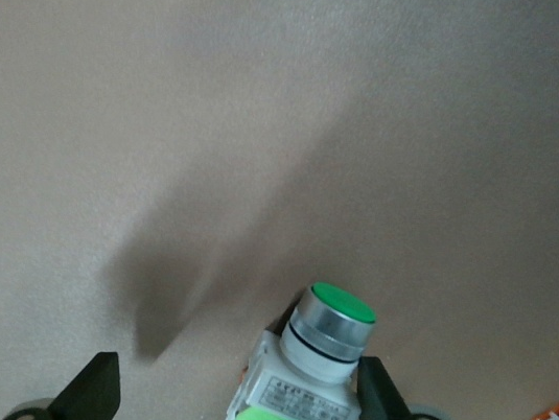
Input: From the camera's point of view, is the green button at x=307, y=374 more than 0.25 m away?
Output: no
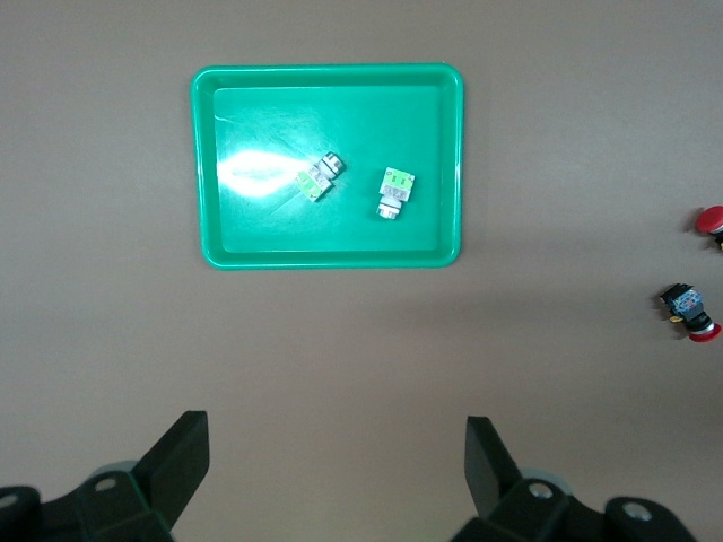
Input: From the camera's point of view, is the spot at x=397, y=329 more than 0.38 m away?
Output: yes
